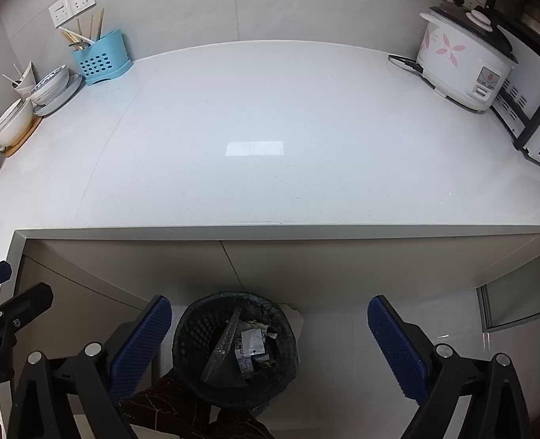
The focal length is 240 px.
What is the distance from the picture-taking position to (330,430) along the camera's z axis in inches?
27.99

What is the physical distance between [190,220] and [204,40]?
553mm

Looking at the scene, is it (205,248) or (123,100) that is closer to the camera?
(205,248)

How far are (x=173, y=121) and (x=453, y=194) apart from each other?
43.9cm

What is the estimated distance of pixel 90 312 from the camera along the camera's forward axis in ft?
1.686

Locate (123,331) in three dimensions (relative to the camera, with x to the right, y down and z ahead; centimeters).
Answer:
(-5.6, 4.2, 7.3)

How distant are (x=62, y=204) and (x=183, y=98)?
0.912 ft

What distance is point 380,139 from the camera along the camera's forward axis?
32.4 centimetres

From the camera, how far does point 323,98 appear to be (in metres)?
0.374

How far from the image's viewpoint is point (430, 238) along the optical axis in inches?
12.31

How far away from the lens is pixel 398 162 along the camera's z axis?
0.993 ft

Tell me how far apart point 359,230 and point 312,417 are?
3.064 ft

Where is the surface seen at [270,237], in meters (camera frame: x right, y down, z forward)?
(0.000, 0.020, 0.276)

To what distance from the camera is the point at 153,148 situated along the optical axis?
32.2cm

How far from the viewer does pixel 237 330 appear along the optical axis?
2.098 feet

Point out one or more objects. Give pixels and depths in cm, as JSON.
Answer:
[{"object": "trash", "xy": [252, 344], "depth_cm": 61.5}]

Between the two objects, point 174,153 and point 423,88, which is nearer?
point 174,153

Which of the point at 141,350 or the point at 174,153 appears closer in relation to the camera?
the point at 141,350
